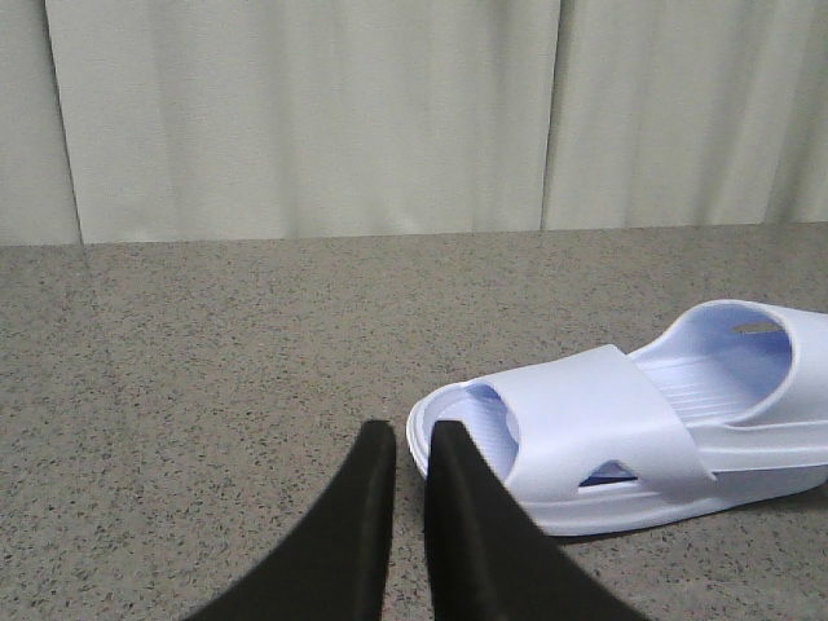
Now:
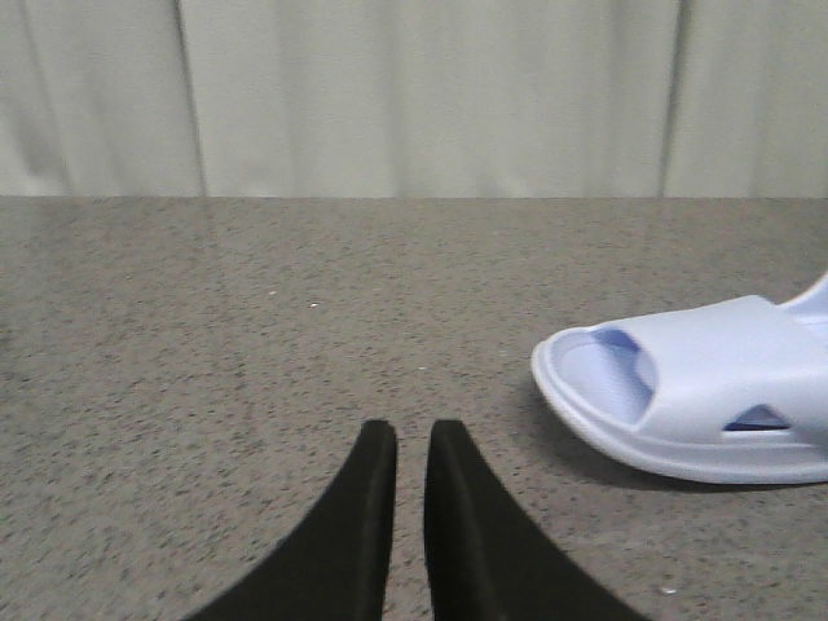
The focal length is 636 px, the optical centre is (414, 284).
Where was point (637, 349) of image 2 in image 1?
[505, 405]
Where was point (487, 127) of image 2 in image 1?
[373, 167]
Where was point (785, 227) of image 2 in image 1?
[652, 257]
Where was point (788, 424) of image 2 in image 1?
[636, 476]
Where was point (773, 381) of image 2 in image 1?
[620, 437]
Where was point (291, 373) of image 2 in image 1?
[163, 450]
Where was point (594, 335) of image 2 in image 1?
[469, 390]
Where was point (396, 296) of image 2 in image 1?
[280, 351]
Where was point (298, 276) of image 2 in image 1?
[177, 334]
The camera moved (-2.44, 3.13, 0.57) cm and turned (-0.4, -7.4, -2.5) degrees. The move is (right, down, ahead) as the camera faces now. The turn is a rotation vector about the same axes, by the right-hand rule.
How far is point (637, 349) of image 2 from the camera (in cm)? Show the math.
Same point in image 1: (505, 405)
Lens distortion: small
Corrected for the turn = (505, 405) rotated by (0.4, 7.4, 2.5) degrees = (585, 409)
Disparity in y = 409 - 349 = 60 px
Pixels from centre = 409 - 284 = 125 px
Depth = (focal length * move down - pixels from centre * move ahead) / disparity = (636 * 3.13 - 125 * 0.57) / 60 = (1990.68 - 71.25) / 60 = 1919.43 / 60 = 32.0 cm
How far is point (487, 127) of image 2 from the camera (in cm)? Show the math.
Same point in image 1: (373, 167)
Lens distortion: small
Corrected for the turn = (373, 167) rotated by (0.4, 7.4, 2.5) degrees = (460, 162)
Disparity in y = 162 - 127 = 35 px
Pixels from centre = 162 - 284 = -122 px
Depth = (focal length * move down - pixels from centre * move ahead) / disparity = (636 * 3.13 - (-122) * 0.57) / 35 = (1990.68 - (-69.54)) / 35 = 2060.22 / 35 = 58.9 cm
